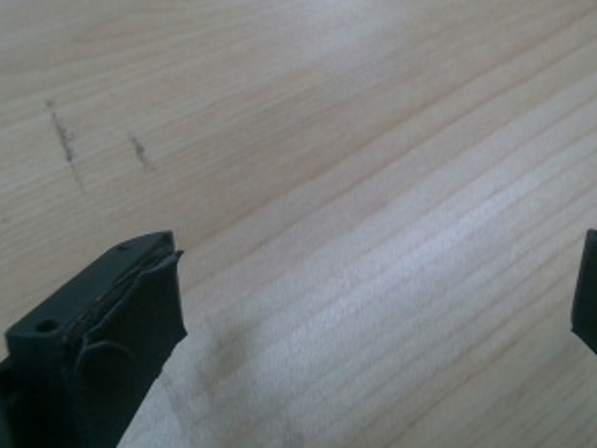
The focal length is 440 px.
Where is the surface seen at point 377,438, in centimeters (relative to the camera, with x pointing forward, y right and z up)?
(10.9, 2.0, -5.4)

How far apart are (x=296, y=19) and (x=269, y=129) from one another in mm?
54

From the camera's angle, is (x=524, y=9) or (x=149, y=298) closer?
(x=149, y=298)

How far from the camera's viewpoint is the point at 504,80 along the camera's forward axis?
15.4cm

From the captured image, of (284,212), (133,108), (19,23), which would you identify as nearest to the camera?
(284,212)

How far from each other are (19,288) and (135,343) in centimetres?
7.7

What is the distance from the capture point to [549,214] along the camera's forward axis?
131 mm

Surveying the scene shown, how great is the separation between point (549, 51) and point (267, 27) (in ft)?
0.352

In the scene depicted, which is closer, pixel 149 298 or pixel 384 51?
pixel 149 298

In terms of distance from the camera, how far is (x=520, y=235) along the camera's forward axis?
5.06 inches

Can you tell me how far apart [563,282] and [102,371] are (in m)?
0.118

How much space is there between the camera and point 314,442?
0.359 feet

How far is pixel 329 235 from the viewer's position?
0.133 metres

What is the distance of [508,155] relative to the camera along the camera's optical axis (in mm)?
140

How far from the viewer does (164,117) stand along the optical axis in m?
0.158

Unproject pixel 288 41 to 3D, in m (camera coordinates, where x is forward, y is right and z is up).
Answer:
(0.169, -0.004, 0.070)

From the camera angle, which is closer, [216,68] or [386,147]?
[386,147]

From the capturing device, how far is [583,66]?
154mm

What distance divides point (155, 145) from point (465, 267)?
10.8 cm

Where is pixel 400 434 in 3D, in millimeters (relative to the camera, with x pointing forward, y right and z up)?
(108, 25, -53)

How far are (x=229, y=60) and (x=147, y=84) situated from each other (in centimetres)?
3.1

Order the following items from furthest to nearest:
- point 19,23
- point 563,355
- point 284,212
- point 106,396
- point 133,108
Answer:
point 19,23 > point 133,108 > point 284,212 > point 563,355 > point 106,396

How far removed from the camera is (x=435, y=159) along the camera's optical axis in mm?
142
